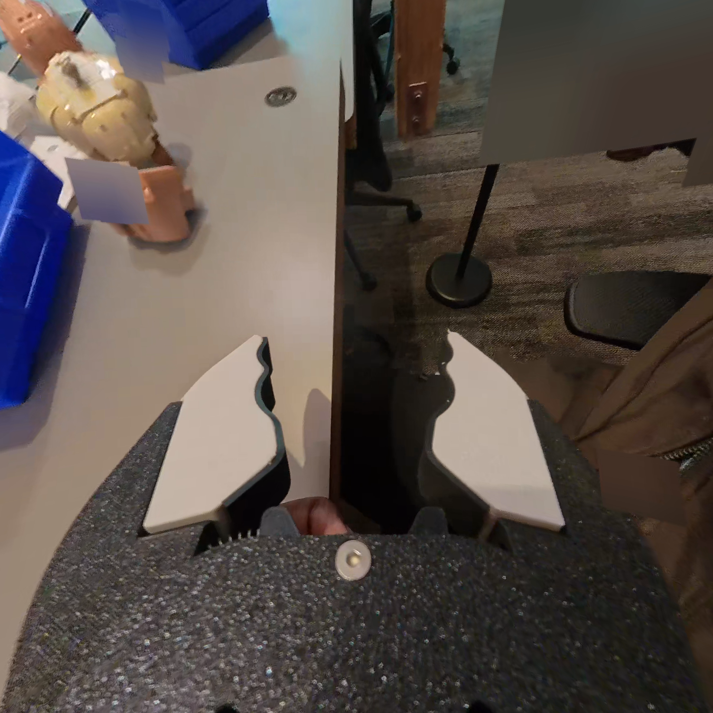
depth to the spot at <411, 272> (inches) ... 47.4
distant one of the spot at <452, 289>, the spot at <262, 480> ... spot at <452, 289>
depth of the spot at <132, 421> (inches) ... 7.9
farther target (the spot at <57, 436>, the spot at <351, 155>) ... spot at <351, 155>
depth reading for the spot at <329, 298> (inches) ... 8.5
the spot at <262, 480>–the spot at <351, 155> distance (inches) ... 35.1
